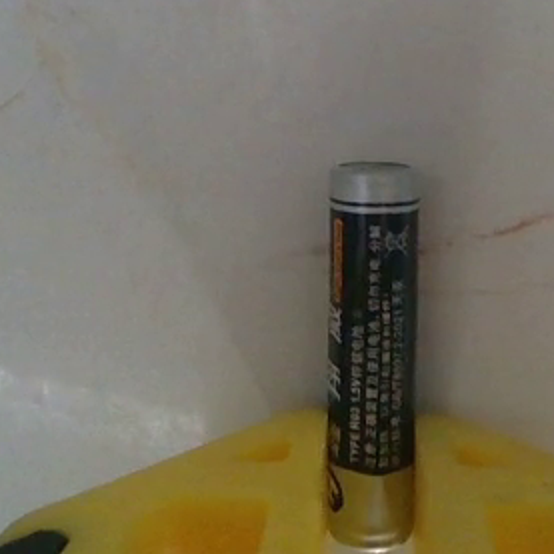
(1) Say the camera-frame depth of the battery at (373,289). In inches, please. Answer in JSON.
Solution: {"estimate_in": 3.2}
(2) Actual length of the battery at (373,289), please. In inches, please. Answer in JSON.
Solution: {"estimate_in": 1.7}
